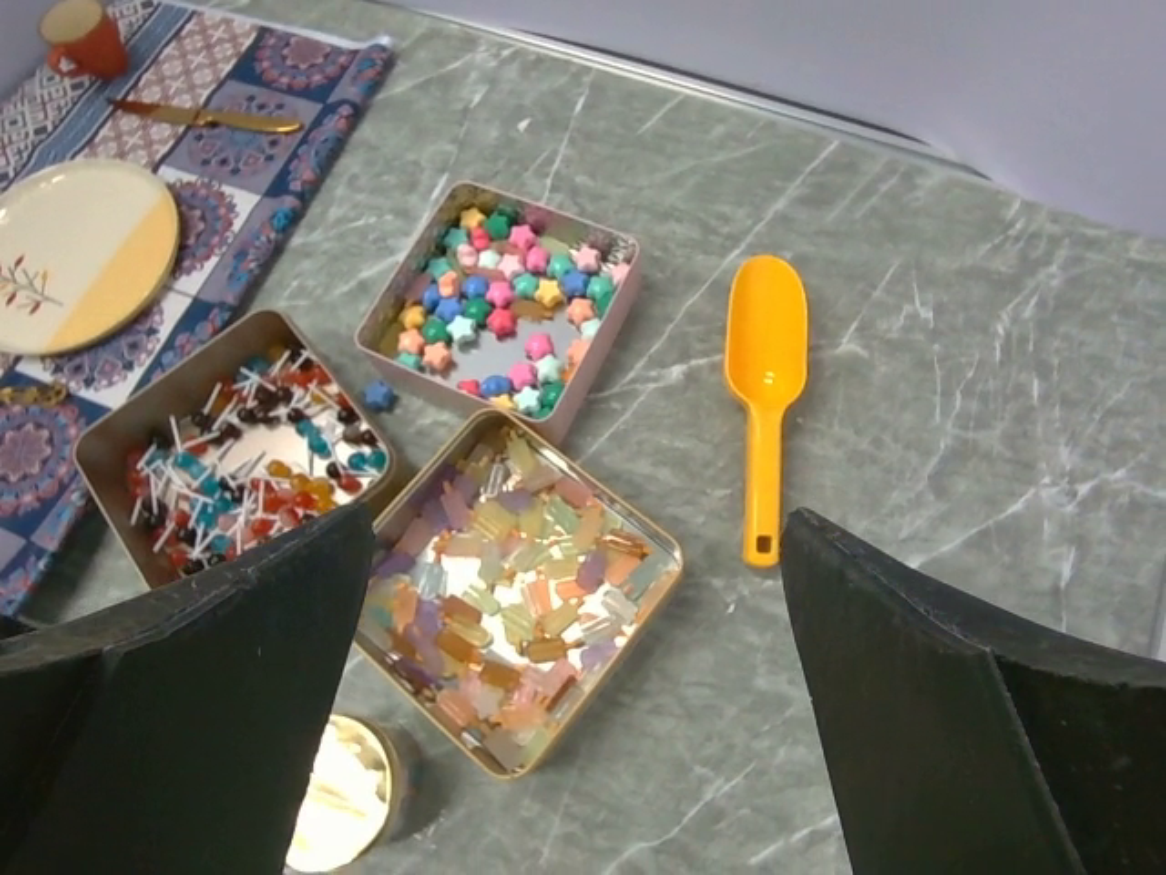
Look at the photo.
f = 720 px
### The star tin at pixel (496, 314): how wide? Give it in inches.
About 7.2 in.

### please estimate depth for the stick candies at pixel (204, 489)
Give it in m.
About 0.549 m.

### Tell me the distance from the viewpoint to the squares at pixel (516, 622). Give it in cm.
About 49.7 cm.

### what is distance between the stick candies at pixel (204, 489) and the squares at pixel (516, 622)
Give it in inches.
About 10.5 in.

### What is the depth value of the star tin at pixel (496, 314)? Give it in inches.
About 22.9 in.

